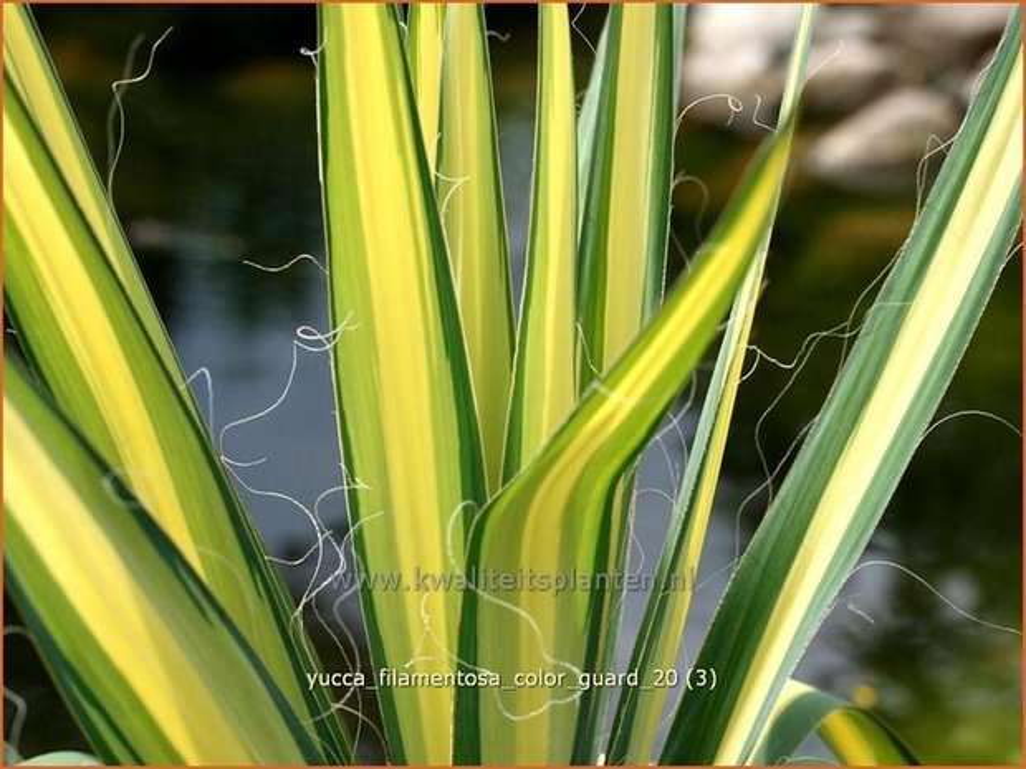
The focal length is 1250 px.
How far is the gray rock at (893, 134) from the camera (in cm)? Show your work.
Endpoints: (817, 139), (951, 138)
Actual size ~ 24.6 cm
Size in the image = sqrt((951 - 817)**2 + (139 - 138)**2) = 134 px
Depth = focal length * actual size / size in the image = 1250 * 24.6 / 134 = 229.5 cm
